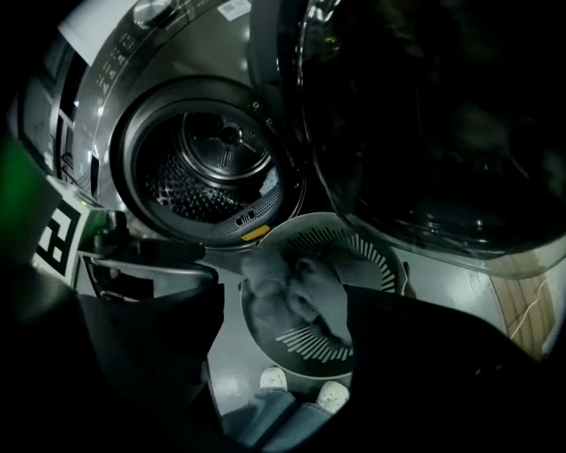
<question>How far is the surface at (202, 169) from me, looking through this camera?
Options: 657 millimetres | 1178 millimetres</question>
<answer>657 millimetres</answer>
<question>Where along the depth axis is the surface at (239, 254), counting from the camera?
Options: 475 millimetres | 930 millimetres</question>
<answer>475 millimetres</answer>
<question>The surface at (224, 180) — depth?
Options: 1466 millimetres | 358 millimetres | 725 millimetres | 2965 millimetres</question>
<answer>725 millimetres</answer>
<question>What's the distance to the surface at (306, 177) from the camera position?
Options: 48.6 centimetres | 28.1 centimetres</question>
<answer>28.1 centimetres</answer>
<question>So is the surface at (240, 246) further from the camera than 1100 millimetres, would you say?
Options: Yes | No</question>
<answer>No</answer>
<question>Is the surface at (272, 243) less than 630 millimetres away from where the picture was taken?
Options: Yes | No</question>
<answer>Yes</answer>
